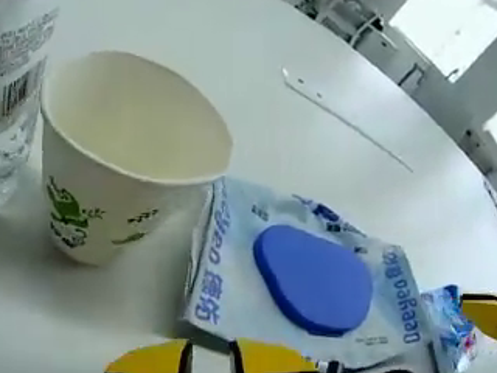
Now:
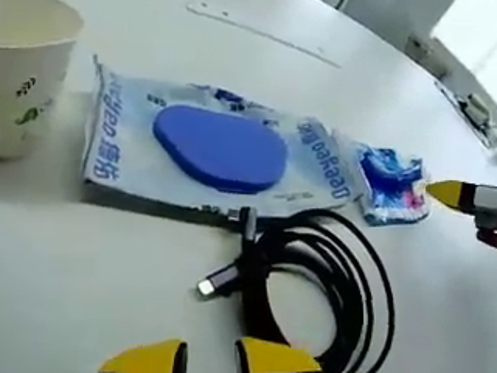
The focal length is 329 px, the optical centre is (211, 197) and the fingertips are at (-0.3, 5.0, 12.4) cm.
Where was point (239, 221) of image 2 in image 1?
out of view
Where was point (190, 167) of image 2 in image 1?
[285, 303]
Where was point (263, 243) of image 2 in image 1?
out of view
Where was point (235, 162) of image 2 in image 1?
[326, 301]
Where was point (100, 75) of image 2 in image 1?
[212, 185]
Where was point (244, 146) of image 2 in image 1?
[336, 281]
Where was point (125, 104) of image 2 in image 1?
[231, 219]
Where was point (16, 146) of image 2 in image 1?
[101, 256]
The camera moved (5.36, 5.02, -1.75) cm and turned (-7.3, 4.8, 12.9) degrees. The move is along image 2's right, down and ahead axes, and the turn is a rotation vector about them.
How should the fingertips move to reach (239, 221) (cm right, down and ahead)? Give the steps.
Same point in image 1: out of view, so can't triangulate
Estimated depth ≈ 20.3 cm
Right of the camera = (x - centre x) × depth / focal length = (239 - 211) × 20.3 / 329 = 1.7 cm
Down from the camera = (y - centre y) × depth / focal length = (221 - 197) × 20.3 / 329 = 1.5 cm
From the fingertips = (right, down, depth) - fingertips = (1.7, 1.5, 20.3) - (-0.3, 5.0, 12.4) = (2.0, -3.5, 7.9) cm
If I closed now, would that point be between the fingertips? no
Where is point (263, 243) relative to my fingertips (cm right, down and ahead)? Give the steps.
Same point in image 1: out of view, so can't triangulate
Estimated depth ≈ 19.4 cm
Right of the camera = (x - centre x) × depth / focal length = (263 - 211) × 19.4 / 329 = 3.1 cm
Down from the camera = (y - centre y) × depth / focal length = (243 - 197) × 19.4 / 329 = 2.7 cm
From the fingertips = (right, down, depth) - fingertips = (3.1, 2.7, 19.4) - (-0.3, 5.0, 12.4) = (3.4, -2.3, 7.0) cm
If I closed now, would that point be between the fingertips? no
